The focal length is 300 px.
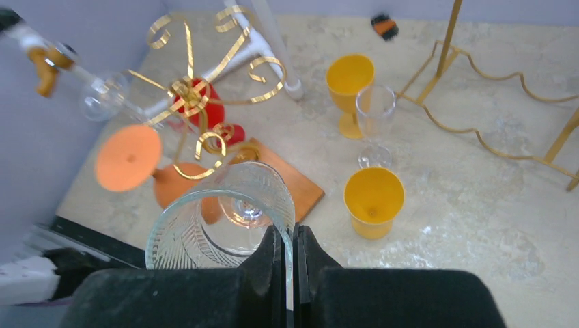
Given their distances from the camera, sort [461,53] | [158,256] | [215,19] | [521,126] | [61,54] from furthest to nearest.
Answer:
[215,19]
[461,53]
[521,126]
[61,54]
[158,256]

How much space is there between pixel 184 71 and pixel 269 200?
0.810m

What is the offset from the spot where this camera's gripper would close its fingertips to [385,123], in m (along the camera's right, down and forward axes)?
(0.131, -0.090, 0.275)

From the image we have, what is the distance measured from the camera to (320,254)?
3.72 inches

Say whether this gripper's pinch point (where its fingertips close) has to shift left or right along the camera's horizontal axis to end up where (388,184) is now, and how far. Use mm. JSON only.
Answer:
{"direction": "right", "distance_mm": 138}

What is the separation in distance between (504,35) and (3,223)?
1208 mm

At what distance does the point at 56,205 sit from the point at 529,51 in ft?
3.883

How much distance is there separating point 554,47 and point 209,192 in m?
0.778

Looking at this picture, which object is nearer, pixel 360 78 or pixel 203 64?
pixel 360 78

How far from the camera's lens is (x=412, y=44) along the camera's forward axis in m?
0.683

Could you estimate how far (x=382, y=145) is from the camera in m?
0.609

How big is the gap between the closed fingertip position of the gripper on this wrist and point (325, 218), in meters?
0.443

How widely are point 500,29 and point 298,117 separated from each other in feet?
1.585

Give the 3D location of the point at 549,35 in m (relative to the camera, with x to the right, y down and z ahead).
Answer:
(0.529, -0.276, 0.610)

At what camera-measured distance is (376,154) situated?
60.5 cm

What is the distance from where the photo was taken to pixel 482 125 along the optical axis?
575mm

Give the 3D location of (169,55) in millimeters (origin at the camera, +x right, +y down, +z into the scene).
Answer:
(-371, -333, 873)

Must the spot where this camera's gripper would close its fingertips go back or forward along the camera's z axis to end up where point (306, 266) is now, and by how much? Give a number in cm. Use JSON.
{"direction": "back", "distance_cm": 6.3}

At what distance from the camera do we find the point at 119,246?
0.671 metres

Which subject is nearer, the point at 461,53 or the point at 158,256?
the point at 158,256

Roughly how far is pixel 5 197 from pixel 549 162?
1.127m

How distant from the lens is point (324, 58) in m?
0.730

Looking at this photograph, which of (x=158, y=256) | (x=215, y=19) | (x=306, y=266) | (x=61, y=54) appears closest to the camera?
(x=306, y=266)

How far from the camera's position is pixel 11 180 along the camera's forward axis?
67.8 cm

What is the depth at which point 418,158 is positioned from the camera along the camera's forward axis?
581 mm

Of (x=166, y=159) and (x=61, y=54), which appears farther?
(x=166, y=159)

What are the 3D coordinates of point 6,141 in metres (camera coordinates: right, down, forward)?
(-0.644, -0.059, 0.655)
